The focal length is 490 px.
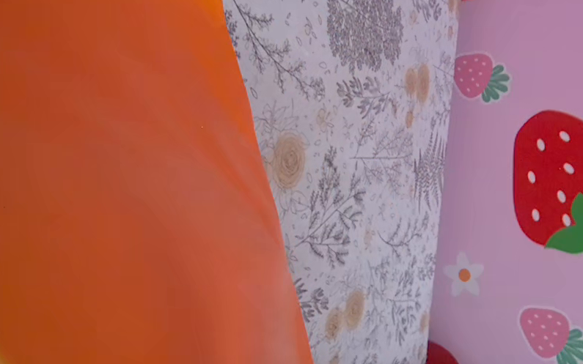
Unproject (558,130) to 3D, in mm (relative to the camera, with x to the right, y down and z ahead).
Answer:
(377, -68, 647)

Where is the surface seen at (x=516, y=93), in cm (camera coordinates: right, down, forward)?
(33.1, -12.1, 68.1)

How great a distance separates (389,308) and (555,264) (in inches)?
10.64

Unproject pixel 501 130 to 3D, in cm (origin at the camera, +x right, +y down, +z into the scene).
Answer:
(31.3, -7.0, 69.1)

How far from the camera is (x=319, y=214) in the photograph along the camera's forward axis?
408mm

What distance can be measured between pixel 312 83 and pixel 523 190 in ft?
1.44

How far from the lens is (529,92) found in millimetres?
670

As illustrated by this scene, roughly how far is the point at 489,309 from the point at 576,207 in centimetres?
18.5

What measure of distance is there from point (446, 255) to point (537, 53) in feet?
1.02

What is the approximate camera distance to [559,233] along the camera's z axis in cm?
63.9

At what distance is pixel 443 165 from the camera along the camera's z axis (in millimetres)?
672

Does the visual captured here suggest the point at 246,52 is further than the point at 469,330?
No

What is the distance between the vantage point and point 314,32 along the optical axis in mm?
377

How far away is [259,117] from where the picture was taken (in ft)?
1.10

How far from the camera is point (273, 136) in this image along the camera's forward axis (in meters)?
0.35

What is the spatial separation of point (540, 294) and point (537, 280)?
0.057 feet

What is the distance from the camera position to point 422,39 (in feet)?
1.85

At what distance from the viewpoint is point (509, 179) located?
0.68 m

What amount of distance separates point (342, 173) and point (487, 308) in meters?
0.40
